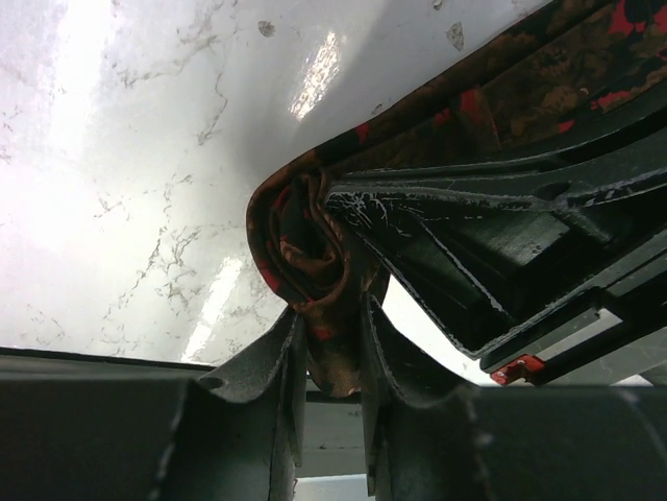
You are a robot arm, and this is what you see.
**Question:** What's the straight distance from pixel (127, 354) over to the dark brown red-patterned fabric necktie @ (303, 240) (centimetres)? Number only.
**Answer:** 14.2

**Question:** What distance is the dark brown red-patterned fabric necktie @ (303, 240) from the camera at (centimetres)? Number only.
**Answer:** 15.1

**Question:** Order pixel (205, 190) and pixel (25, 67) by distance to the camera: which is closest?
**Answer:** pixel (25, 67)

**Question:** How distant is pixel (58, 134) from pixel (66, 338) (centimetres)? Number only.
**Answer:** 11.3

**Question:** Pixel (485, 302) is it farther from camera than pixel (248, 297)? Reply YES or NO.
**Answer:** NO

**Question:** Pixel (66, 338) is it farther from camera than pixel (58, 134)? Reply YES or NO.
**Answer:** YES

